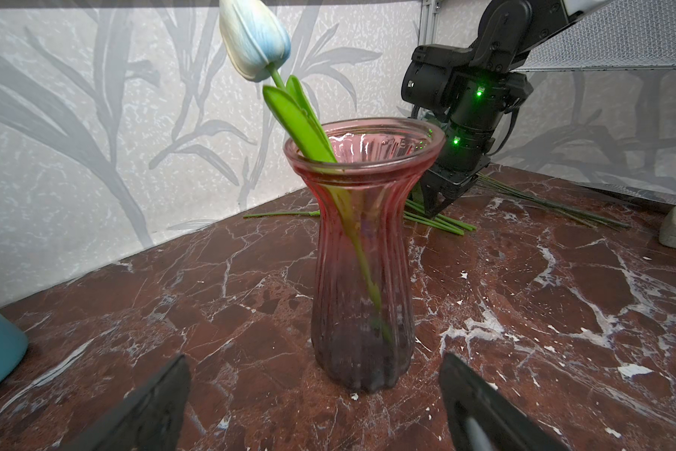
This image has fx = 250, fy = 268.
| fingertip plane to the white tulip located at (x=256, y=38) (centimetres) | 9.9 |
| Euclidean distance to the vase located at (x=384, y=149) from fingertips (centimetres) | 15.6 |
| left-right and up-down from the gripper's centerline to the thin green tulip stem located at (x=271, y=68) (centimetres; use signs: + is right and down) | (-2.5, -9.8) |
| the thin green tulip stem located at (x=271, y=68) approach-axis distance ahead of gripper (centimetres) | 10.8 |
| the white tulip located at (x=256, y=38) left/right of gripper | left |
